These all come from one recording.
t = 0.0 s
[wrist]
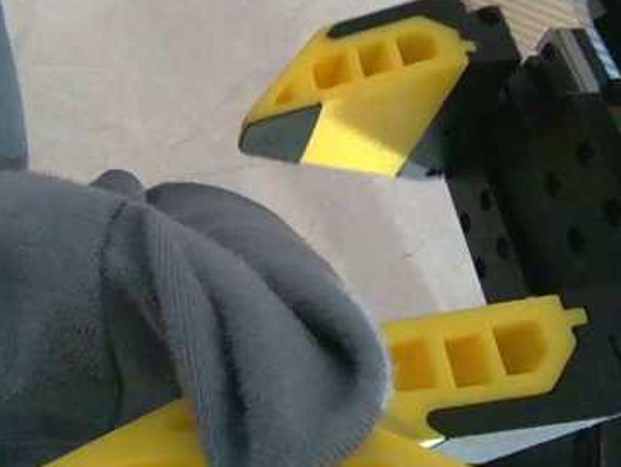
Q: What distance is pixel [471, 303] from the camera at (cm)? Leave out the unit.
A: 53.7
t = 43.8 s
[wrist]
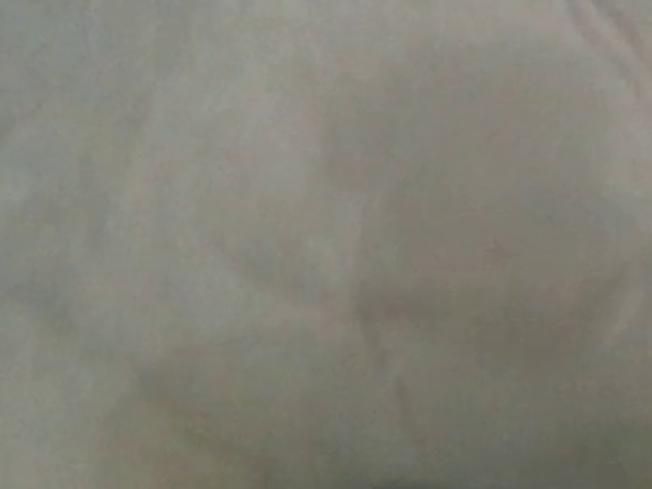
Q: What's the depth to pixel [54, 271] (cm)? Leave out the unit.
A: 9.8
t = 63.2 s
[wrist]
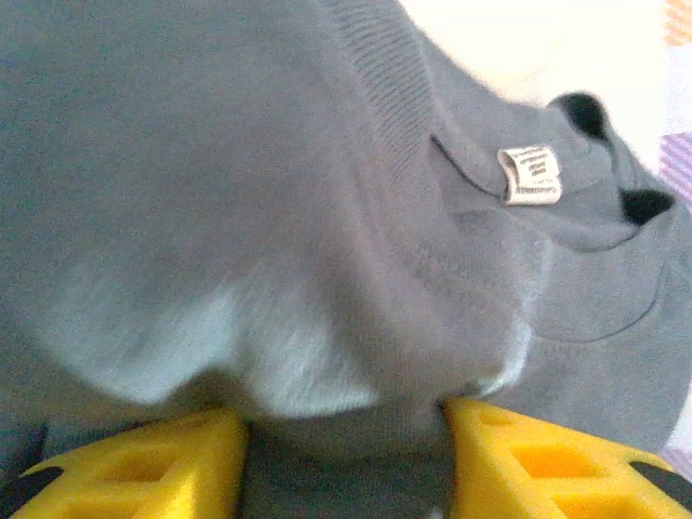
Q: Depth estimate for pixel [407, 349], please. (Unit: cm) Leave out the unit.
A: 7.5
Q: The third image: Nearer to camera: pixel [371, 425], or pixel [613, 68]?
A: pixel [371, 425]
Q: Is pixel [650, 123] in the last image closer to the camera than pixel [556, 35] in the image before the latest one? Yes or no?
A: no
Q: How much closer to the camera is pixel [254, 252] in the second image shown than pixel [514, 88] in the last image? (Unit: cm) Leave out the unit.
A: 9.5
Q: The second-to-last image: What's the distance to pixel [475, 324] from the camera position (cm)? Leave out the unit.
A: 9.2
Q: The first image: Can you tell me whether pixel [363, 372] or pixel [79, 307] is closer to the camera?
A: pixel [363, 372]
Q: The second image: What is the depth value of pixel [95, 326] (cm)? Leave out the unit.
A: 9.8
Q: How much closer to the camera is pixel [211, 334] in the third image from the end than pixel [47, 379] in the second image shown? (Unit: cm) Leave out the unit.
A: 2.4
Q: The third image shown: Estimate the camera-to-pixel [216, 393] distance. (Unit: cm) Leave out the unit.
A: 7.2
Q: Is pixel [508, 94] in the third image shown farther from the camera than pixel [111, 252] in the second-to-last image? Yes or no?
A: yes
